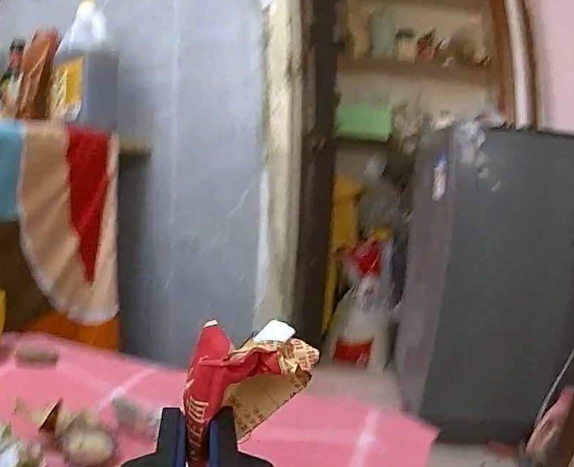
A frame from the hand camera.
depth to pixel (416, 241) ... 138.6 cm
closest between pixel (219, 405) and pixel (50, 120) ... pixel (219, 405)
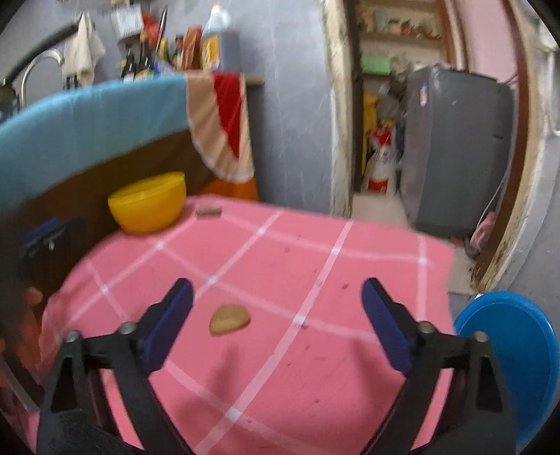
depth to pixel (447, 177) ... 78.4 cm
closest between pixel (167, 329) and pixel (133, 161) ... pixel (167, 329)
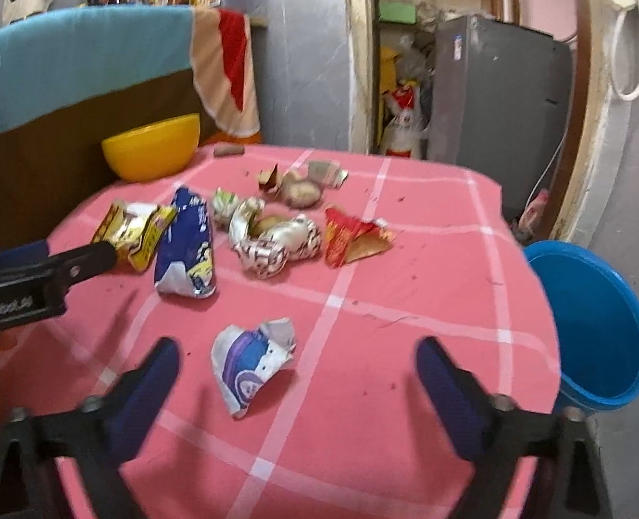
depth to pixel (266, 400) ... 12.6 cm
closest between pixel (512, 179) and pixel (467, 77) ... pixel (467, 77)
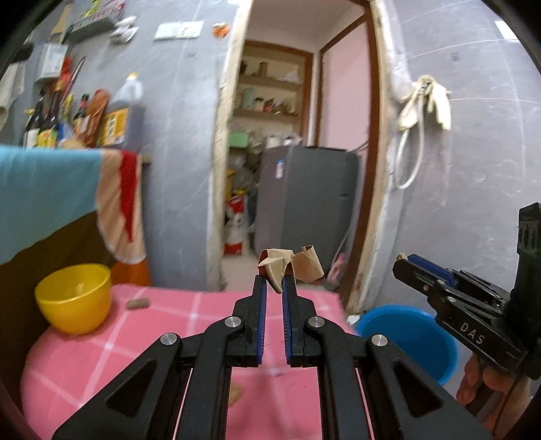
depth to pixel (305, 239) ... 120.8 cm
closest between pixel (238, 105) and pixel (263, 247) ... pixel (263, 247)
